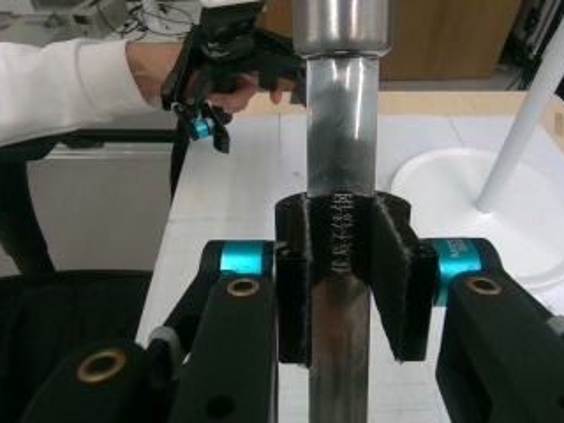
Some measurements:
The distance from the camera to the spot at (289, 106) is 23.7 inches.
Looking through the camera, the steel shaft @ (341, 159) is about 4.0 inches away.
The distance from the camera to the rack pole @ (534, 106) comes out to 12.6 inches.
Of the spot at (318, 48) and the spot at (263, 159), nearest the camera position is the spot at (318, 48).
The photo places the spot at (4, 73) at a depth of 15.7 inches.
